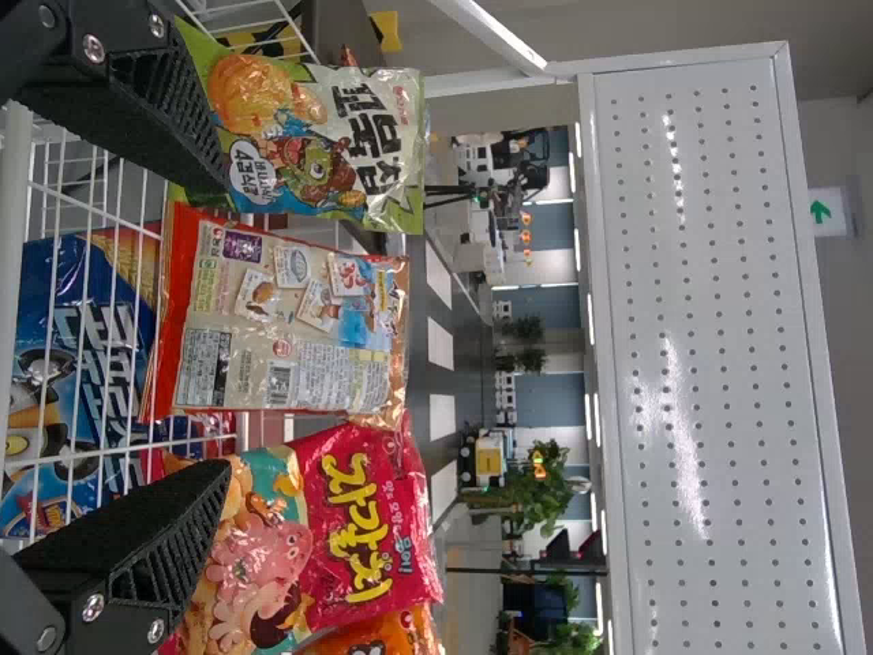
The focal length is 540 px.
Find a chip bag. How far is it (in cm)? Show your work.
Position in the image: (319, 139)
Endpoints: (288, 212), (308, 65)
Span in the image = sqrt((308 - 288)^2 + (212 - 65)^2) = 148 px
Physical span ≈ 13.6 cm
Depth = focal length * physical span / span in the image = 540 * 13.6 / 148 = 49.6 cm
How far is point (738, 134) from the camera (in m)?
0.492
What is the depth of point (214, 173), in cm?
14.5
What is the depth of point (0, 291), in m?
0.292
